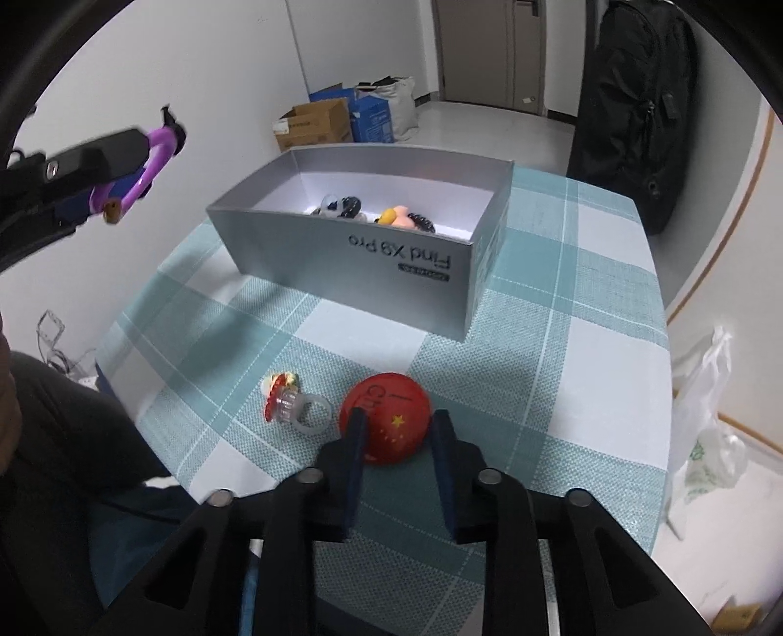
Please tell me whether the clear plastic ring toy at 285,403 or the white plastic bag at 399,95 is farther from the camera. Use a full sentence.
Checking the clear plastic ring toy at 285,403 against the white plastic bag at 399,95, the farther from the camera turns out to be the white plastic bag.
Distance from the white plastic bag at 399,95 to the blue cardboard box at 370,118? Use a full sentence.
The 3D distance between the blue cardboard box at 370,118 and the white plastic bag at 399,95 comes to 28.3 cm.
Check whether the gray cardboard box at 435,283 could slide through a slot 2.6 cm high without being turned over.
No
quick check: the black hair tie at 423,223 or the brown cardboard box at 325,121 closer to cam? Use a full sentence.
In the comparison between the black hair tie at 423,223 and the brown cardboard box at 325,121, the closer to the camera is the black hair tie.
